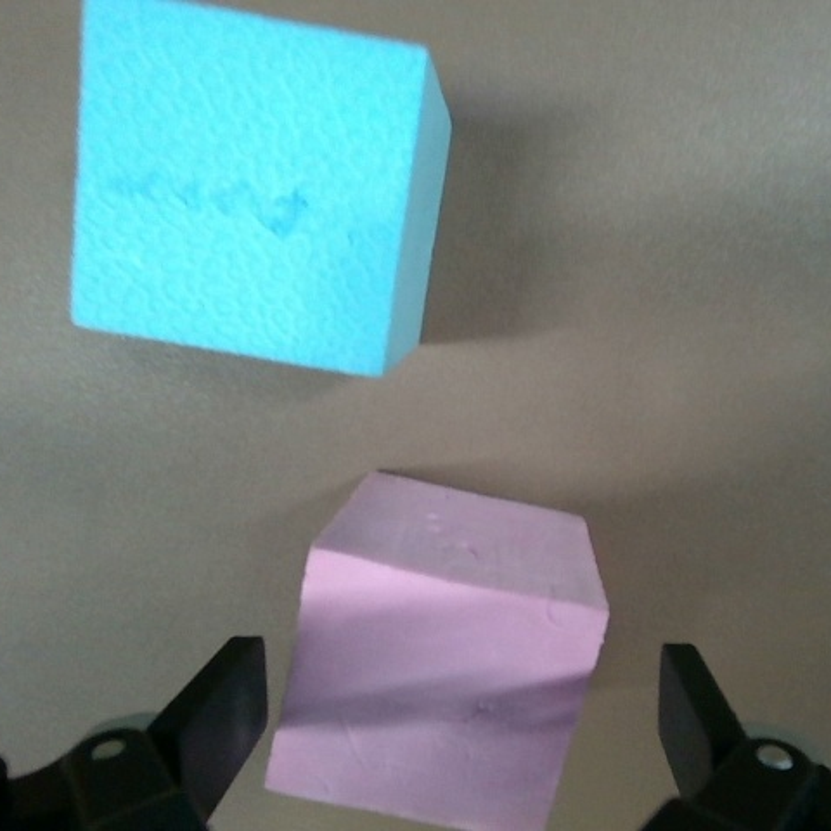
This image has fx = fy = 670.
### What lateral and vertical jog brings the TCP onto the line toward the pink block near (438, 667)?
0.4 centimeters to the left, 1.3 centimeters up

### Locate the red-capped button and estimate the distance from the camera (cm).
No red-capped button visible

